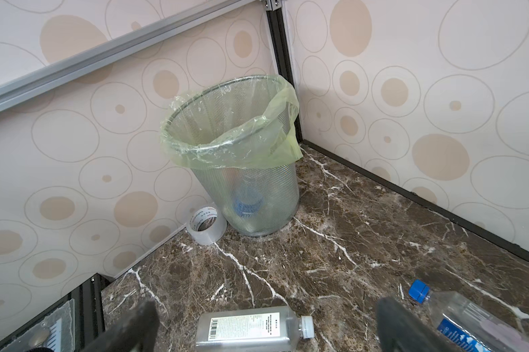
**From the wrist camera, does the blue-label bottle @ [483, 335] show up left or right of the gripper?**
right

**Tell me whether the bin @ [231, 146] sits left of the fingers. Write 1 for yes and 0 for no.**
1

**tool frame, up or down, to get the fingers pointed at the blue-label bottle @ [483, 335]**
down

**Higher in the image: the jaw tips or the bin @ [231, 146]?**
the bin @ [231, 146]

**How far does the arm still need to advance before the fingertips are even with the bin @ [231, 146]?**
282 mm

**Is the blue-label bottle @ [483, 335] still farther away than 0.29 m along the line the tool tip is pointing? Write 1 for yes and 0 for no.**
0

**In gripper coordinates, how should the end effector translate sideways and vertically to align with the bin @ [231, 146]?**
53 mm left, then 26 mm down

